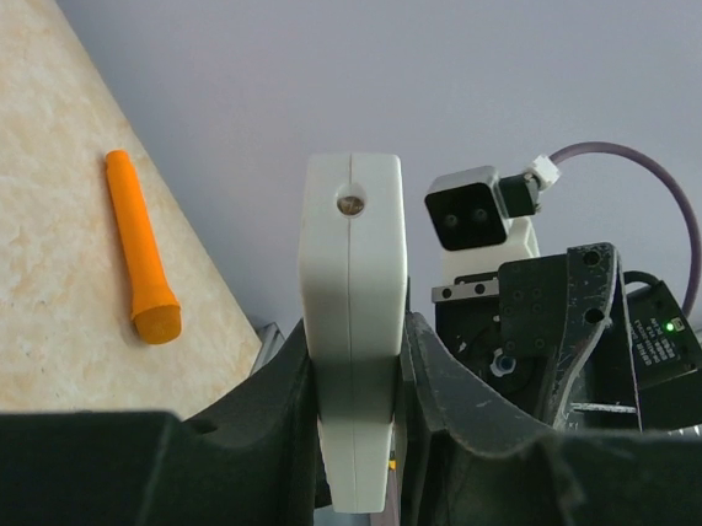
| distance from camera to the spot at column 261, row 47 | 0.718 m |
| sensor-to-spot at column 374, row 275 distance | 0.094 m |
| viewer distance to the spot at column 499, row 84 | 0.713 m |
| the spot at column 412, row 156 observed depth | 0.760 m |
| depth to the spot at column 7, row 355 | 0.413 m |
